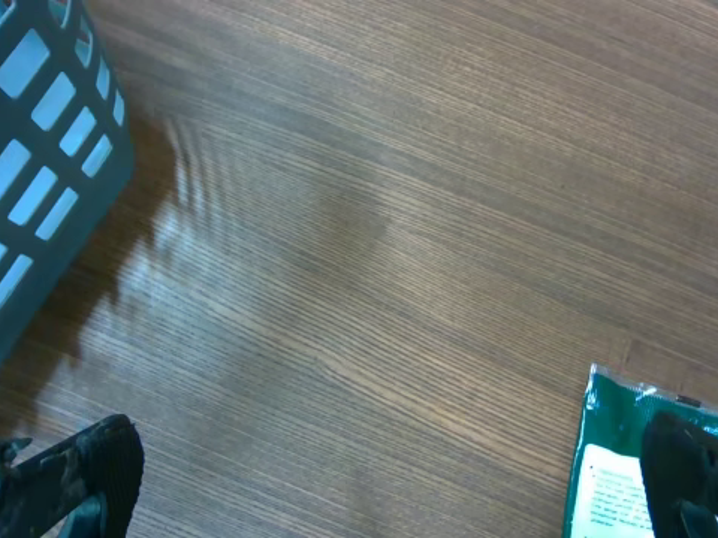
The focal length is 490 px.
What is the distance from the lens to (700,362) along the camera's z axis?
276 millimetres

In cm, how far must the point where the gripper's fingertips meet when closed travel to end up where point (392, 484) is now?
17.8

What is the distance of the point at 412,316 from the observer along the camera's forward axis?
27.9cm

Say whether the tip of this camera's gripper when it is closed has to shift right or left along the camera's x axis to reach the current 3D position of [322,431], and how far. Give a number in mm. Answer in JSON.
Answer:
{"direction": "left", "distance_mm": 25}

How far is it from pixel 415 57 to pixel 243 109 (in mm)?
121

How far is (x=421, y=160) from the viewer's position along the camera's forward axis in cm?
30.7

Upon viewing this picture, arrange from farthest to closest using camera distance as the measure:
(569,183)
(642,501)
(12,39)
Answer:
(569,183) > (642,501) > (12,39)

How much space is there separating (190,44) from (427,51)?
15.7cm

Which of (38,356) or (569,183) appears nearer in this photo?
(38,356)

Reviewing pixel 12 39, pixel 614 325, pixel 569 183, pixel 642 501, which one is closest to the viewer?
pixel 12 39

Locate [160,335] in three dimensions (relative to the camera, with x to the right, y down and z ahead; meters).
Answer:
(-0.107, 0.036, 0.272)

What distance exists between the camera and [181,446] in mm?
256

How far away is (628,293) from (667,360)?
0.04 m

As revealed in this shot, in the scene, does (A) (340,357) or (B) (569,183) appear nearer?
(A) (340,357)

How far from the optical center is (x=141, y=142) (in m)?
0.30

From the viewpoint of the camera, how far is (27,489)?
70 millimetres

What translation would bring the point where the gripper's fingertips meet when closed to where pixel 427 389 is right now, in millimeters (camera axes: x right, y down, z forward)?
(32, 33, 173)

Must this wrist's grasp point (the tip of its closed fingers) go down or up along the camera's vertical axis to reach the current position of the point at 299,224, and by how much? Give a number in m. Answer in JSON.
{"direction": "up", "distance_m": 0.060}

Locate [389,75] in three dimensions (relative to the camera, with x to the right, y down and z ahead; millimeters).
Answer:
(21, -129, 324)

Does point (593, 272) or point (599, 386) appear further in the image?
point (593, 272)

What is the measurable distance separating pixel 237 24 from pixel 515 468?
1.074 ft

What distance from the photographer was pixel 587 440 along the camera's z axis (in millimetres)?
259

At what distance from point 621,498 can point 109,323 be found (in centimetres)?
29.2

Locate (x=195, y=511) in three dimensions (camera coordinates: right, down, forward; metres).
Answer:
(-0.082, 0.122, 0.248)

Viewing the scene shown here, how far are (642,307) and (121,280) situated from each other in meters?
0.31

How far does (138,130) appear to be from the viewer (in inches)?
12.05

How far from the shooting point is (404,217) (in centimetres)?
29.6
